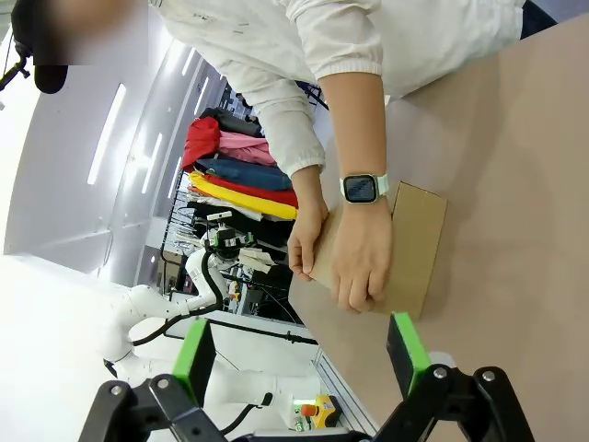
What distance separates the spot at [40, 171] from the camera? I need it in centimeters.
201.8 centimeters
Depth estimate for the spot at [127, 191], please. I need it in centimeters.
431.0 centimeters
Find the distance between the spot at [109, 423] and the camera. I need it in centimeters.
7.3 centimeters
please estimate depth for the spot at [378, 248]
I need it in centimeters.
41.1 centimeters
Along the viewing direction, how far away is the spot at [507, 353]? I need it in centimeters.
28.1 centimeters
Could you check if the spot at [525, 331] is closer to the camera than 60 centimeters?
Yes
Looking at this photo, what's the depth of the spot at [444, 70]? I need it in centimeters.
51.6 centimeters
